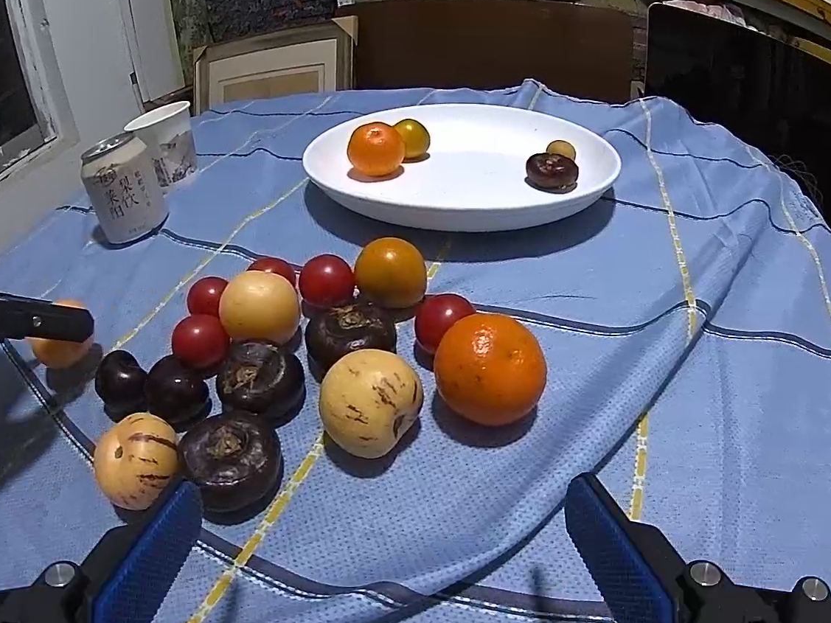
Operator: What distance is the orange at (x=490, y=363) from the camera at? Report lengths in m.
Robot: 0.167
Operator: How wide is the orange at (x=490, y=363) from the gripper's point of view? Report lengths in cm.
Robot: 4.5
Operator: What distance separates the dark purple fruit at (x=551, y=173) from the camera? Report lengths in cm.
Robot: 30.9
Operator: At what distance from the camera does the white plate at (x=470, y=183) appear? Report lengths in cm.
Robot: 34.1
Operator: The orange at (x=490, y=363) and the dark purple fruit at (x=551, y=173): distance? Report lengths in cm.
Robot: 21.7
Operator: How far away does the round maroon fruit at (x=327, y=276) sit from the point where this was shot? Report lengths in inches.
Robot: 9.2
